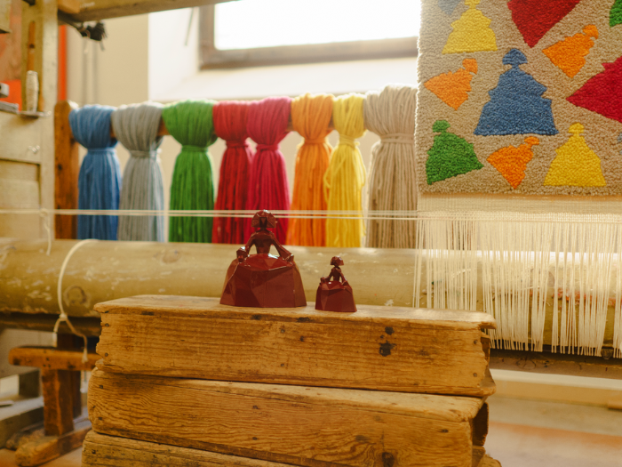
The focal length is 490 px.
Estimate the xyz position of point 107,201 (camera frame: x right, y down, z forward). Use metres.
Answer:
(-0.54, -0.08, 1.31)

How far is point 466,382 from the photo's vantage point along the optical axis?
66cm

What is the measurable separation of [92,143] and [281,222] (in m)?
0.57

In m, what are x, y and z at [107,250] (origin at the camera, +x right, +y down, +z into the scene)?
(-0.46, 0.04, 1.12)

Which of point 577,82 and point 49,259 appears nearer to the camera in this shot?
point 577,82

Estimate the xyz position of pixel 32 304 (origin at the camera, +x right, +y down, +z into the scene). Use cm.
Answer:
(-63, 16, 112)

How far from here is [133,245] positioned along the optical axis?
1.13m

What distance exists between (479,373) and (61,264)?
0.92m

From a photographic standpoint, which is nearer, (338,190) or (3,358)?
(338,190)

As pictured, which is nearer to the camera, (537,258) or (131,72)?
(537,258)

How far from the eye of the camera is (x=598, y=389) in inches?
59.1

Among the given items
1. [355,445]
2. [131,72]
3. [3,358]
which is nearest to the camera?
[355,445]

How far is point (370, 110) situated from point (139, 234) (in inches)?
26.0

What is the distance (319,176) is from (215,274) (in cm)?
34

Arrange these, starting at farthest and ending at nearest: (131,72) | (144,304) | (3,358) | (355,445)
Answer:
(131,72), (3,358), (144,304), (355,445)

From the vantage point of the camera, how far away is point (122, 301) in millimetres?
816

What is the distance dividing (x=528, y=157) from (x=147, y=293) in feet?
2.59

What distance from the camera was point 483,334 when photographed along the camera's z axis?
2.30ft

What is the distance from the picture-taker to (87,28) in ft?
4.63

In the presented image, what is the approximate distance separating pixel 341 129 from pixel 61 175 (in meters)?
0.81

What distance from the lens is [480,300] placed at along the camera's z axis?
86 cm

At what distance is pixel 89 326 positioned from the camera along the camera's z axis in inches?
45.4

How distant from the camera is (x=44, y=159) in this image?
1354mm
